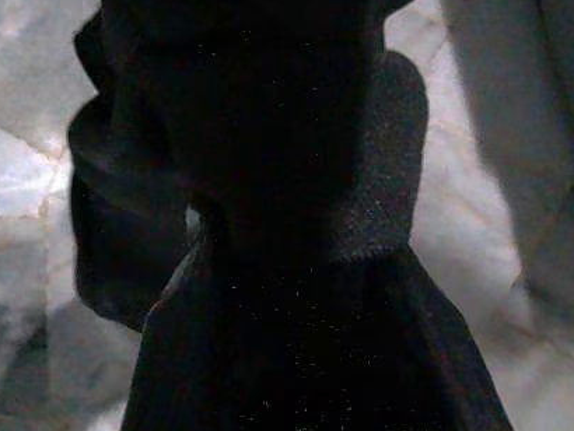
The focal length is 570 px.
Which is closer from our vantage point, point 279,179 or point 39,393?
point 279,179

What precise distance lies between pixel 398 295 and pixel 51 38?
2.597 ft

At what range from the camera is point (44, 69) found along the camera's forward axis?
725 millimetres

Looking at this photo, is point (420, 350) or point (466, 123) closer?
point (420, 350)

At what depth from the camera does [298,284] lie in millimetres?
71

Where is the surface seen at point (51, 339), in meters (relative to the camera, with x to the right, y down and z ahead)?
(-0.267, 0.140, 0.628)

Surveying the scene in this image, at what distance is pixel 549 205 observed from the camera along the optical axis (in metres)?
0.776

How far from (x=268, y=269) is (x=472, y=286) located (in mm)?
702

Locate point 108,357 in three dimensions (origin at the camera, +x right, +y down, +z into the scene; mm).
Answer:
(-201, 159, 630)

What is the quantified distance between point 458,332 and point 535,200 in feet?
2.508

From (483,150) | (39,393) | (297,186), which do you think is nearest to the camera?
(297,186)

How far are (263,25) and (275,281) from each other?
0.102 ft

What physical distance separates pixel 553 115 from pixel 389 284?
0.839m

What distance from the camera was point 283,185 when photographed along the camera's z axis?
6.8 centimetres

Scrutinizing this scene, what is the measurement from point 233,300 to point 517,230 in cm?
75.3

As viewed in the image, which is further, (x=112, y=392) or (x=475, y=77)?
(x=475, y=77)

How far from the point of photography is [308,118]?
0.215ft

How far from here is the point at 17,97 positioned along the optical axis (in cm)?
71.0

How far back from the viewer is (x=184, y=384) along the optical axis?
0.063m

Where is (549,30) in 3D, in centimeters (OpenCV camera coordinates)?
(35.8, -25.5, 79.3)

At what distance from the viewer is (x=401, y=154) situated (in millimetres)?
70

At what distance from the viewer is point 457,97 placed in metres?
0.803

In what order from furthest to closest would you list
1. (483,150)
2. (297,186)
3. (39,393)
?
(483,150), (39,393), (297,186)
